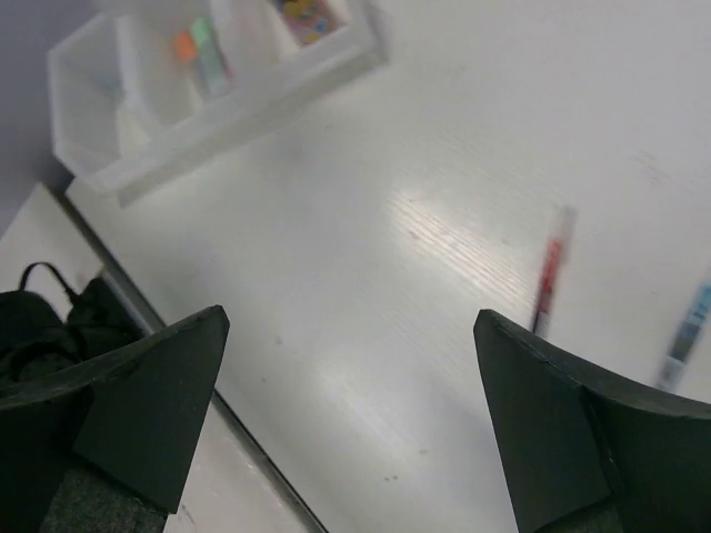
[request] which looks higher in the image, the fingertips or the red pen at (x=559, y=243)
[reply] The red pen at (x=559, y=243)
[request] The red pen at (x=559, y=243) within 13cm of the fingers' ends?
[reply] No
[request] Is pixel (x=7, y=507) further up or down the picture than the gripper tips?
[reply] Down
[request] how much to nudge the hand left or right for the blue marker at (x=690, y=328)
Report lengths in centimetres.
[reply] 22.2 to the right
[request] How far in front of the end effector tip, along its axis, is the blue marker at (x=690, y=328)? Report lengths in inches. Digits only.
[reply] 2.9
